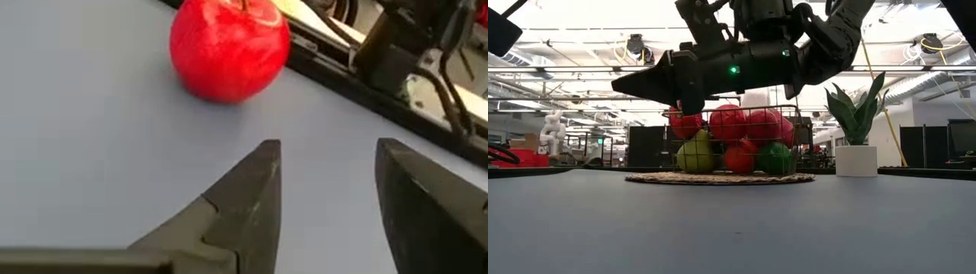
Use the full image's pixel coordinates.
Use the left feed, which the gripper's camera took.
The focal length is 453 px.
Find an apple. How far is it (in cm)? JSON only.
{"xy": [229, 44], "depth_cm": 28.1}
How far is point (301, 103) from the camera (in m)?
0.366
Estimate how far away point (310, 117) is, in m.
0.355
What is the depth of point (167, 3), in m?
0.398
